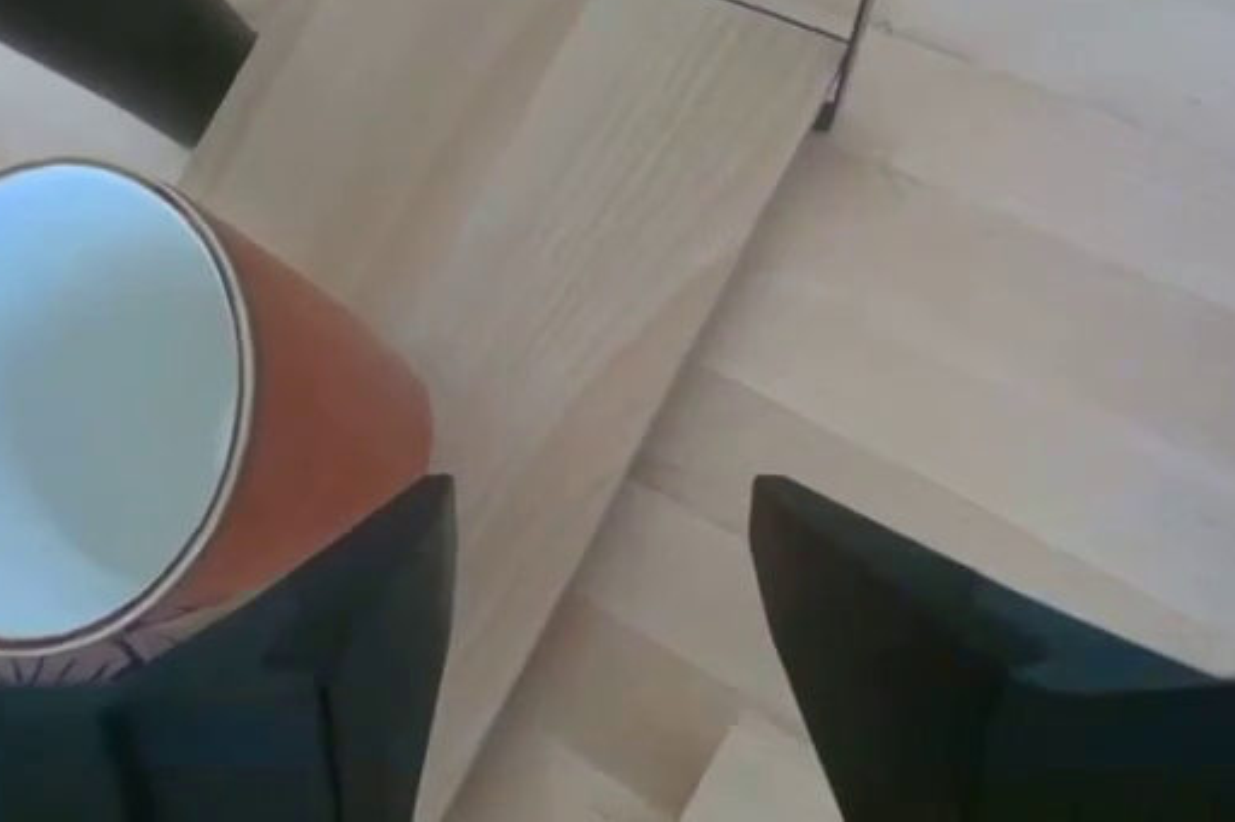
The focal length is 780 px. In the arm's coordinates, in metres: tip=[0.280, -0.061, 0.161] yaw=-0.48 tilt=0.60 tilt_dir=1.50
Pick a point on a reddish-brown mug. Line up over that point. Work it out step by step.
Reddish-brown mug: at (90, 413)
Where the gripper would land: (704, 530)
Error right in the image ~ -0.106 m
Error up in the image ~ 0.022 m
Image right, in the arm's axes = (cos(yaw), sin(yaw)) = (cos(-0.48), sin(-0.48)) = (0.887, -0.462)
Image up, in the arm's axes = (-sin(yaw), cos(yaw)) = (0.462, 0.887)
Move = error right * image right + error up * image up = -0.106 * (0.887, -0.462) + 0.022 * (0.462, 0.887) = (-0.084, 0.068) m
Target = tip + move = (0.280, -0.061) + (-0.084, 0.068) = (0.196, 0.007) m
Distance to move = sqrt((-0.084)**2 + 0.068**2) = 0.108 m
Lined up to begin with (within 0.02 m)? 0.108 >= 0.02, so no
